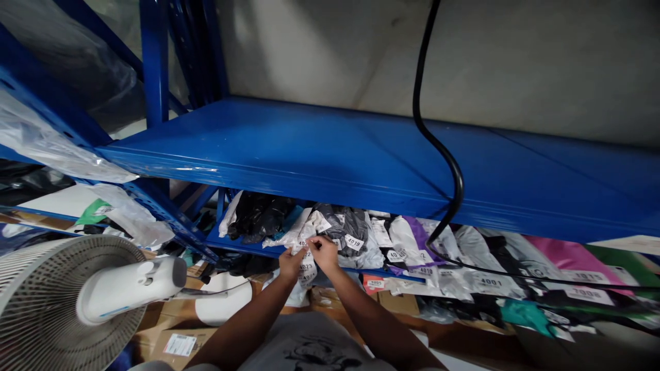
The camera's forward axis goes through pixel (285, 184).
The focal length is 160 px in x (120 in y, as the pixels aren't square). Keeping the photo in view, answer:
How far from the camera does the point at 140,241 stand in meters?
0.449

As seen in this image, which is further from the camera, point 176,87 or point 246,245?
point 246,245

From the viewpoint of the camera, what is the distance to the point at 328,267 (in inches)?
16.02

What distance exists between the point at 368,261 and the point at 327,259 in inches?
5.44

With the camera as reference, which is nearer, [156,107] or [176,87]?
[156,107]

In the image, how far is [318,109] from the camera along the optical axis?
44.9cm

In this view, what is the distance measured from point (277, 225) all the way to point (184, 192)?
34.6 centimetres

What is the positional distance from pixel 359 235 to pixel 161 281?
51.6 cm

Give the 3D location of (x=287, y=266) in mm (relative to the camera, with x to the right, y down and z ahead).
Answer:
(6, 284, 426)

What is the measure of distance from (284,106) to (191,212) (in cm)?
48.9

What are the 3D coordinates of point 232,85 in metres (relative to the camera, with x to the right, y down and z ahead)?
(-0.146, -0.366, 0.451)

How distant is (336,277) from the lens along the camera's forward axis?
37.8cm

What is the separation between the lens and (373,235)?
51.7 cm

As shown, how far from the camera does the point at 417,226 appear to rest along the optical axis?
1.789ft

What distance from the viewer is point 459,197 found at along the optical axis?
0.558 ft

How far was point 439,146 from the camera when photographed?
17.9 cm

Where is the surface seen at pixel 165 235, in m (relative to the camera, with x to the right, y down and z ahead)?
(-0.392, 0.219, 0.530)

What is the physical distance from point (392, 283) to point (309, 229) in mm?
564

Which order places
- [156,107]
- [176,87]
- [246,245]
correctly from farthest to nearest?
1. [246,245]
2. [176,87]
3. [156,107]

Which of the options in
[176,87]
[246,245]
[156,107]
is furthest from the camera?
[246,245]

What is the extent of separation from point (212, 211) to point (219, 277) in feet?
2.361

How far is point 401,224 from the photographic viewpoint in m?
0.527
